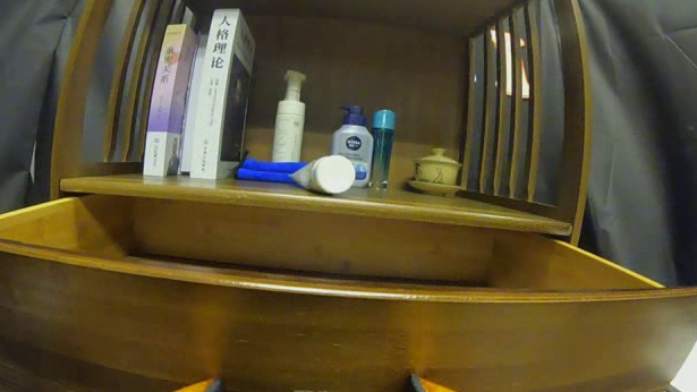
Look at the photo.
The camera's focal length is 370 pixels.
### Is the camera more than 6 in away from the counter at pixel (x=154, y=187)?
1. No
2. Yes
2

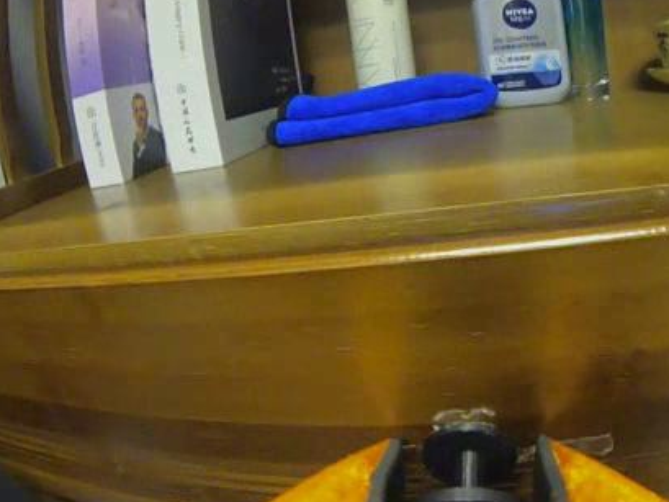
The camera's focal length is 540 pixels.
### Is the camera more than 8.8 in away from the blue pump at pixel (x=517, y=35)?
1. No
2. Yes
2

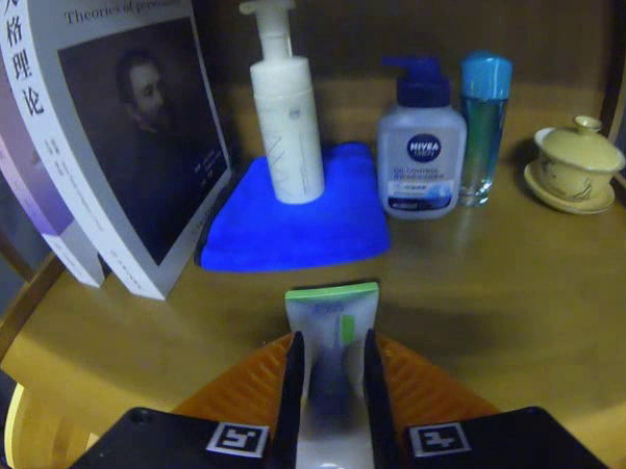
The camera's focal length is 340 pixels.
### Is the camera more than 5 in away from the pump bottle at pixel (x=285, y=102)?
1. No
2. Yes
2

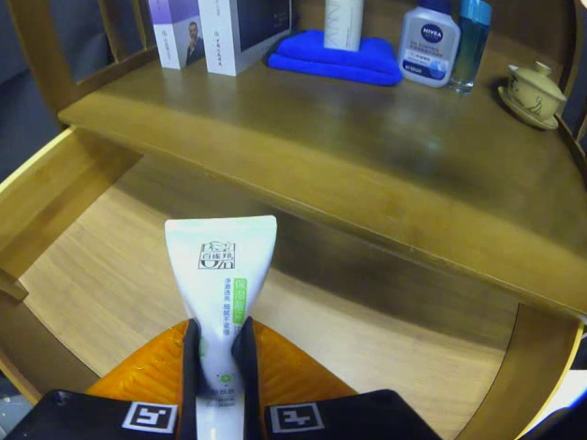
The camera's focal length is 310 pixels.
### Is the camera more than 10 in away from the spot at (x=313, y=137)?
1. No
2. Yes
1

